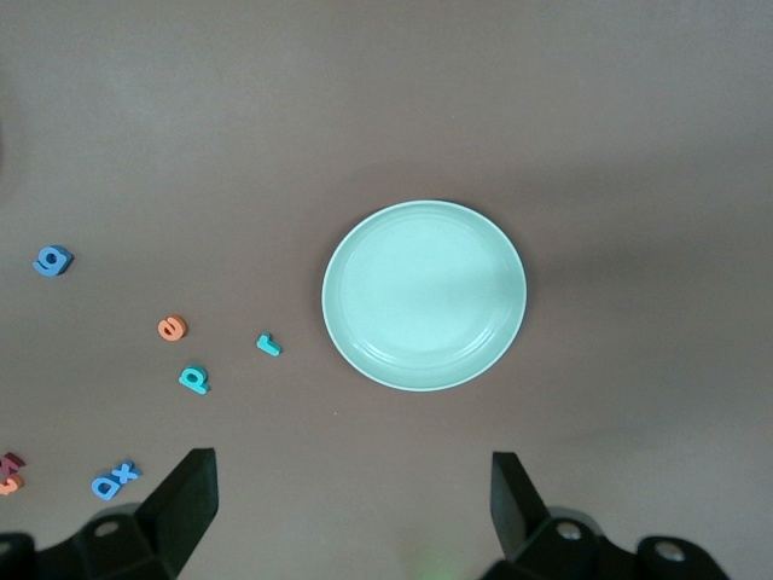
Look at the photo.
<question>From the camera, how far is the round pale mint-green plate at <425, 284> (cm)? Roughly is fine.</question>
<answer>47 centimeters</answer>
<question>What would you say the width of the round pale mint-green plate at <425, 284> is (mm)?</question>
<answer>197 millimeters</answer>
